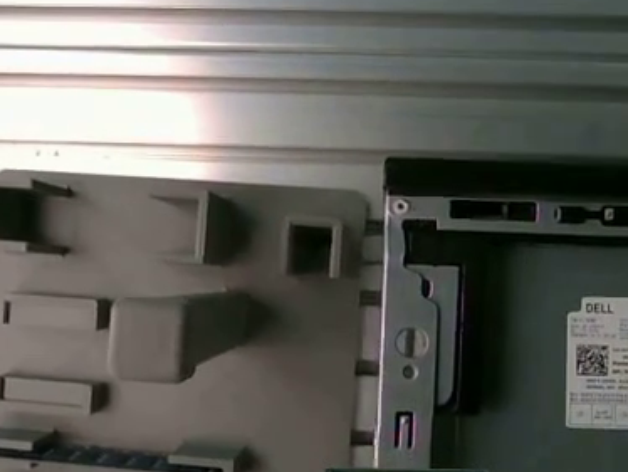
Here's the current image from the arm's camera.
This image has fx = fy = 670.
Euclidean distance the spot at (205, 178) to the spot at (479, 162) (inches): 8.6
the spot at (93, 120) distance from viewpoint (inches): 15.8
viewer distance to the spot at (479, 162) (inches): 8.0
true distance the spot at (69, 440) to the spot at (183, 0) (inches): 10.3
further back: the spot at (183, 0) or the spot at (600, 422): spot at (183, 0)
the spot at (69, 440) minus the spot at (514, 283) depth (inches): 6.9
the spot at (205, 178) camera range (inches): 15.4
